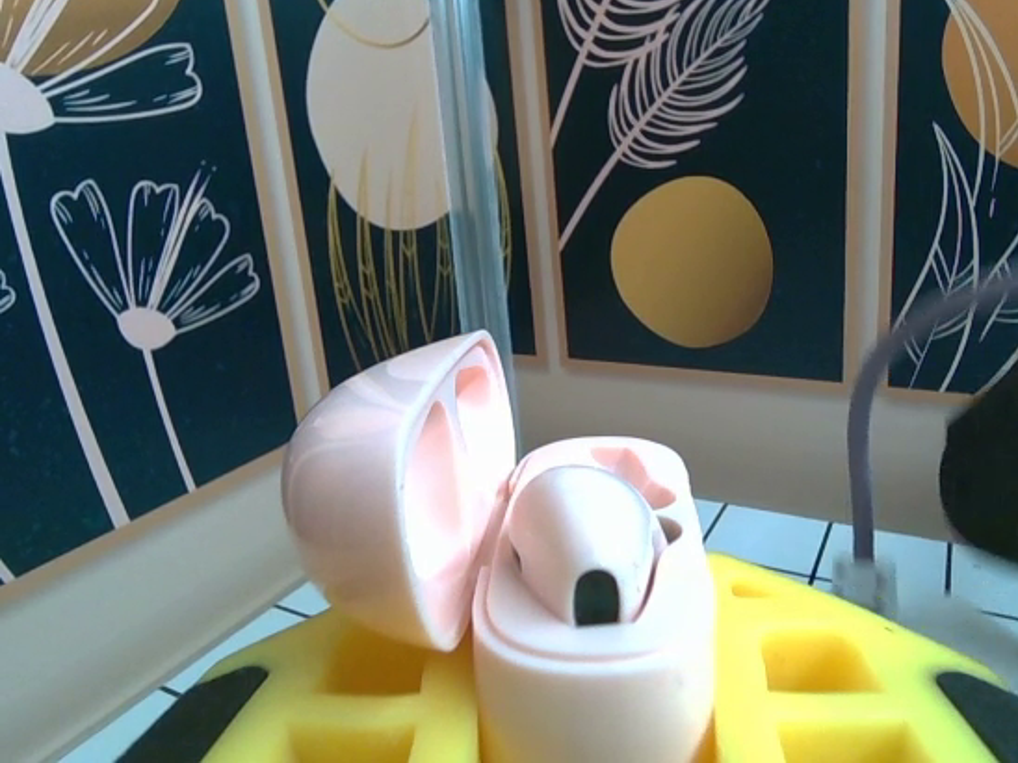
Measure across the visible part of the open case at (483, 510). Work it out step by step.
Actual size: about 4.5 cm
Opposite edges: (351, 380), (705, 729)
Size in pixels = sqrt((705 - 351)^2 + (729 - 380)^2) = 497 px
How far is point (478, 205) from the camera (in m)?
0.843
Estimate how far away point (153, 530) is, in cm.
54.5
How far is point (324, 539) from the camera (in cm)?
6.4
